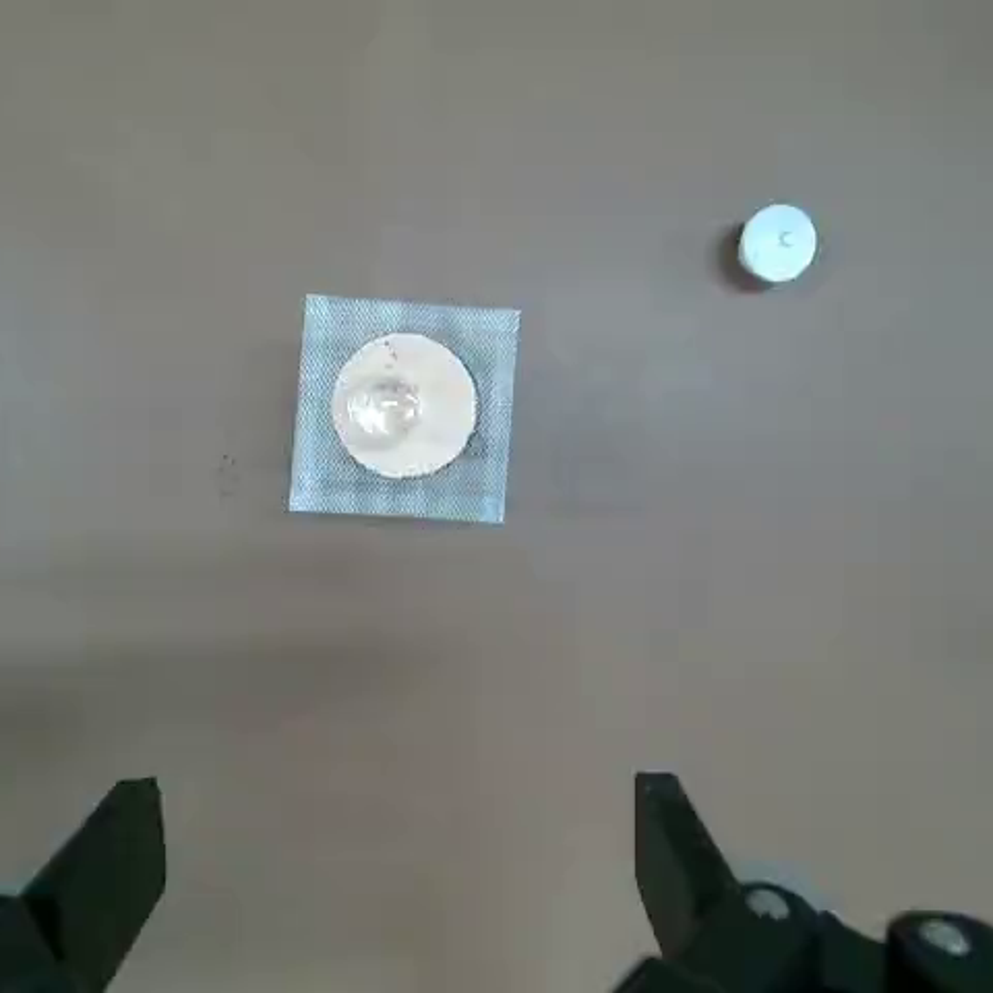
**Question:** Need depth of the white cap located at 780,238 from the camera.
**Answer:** Approximately 21.5 in.

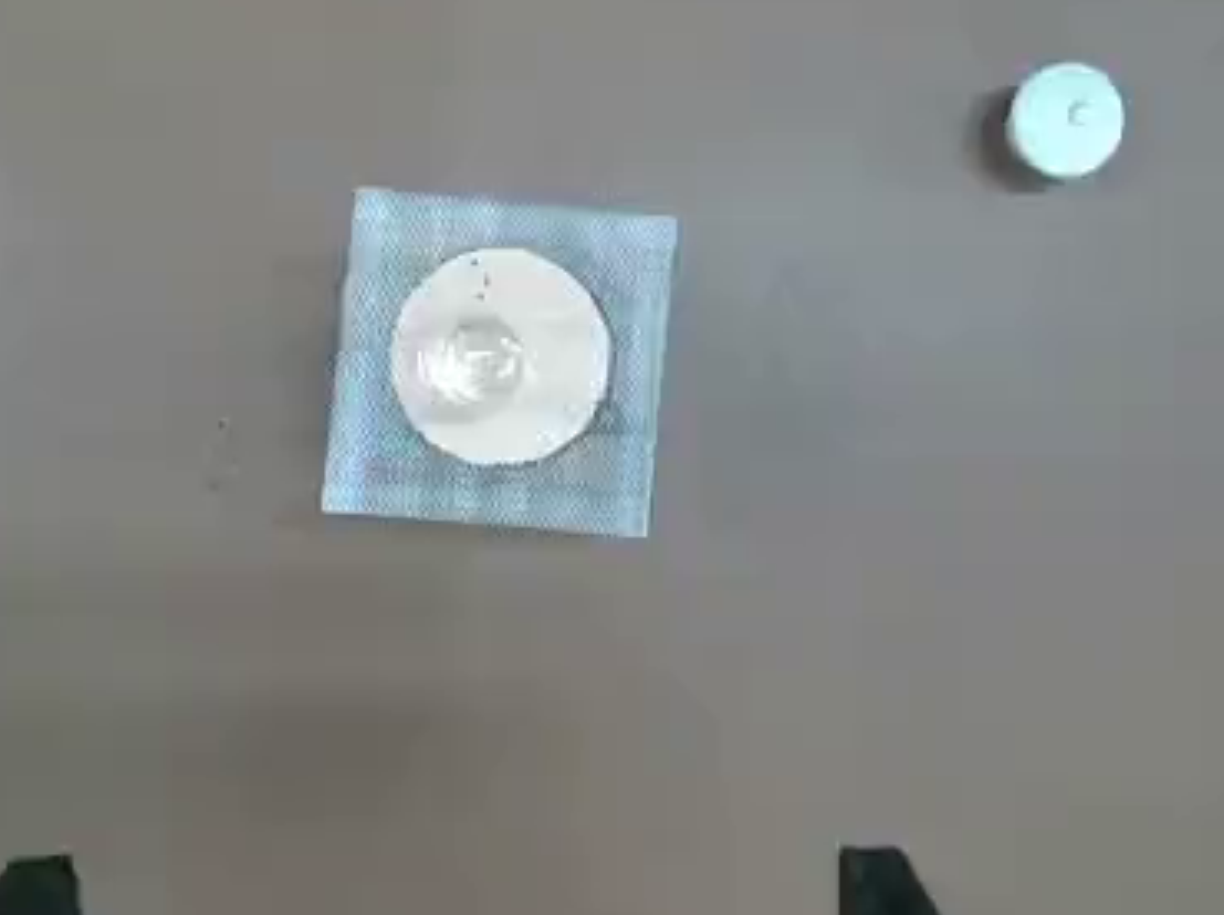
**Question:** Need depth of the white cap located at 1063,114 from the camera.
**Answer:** Approximately 22.9 in.

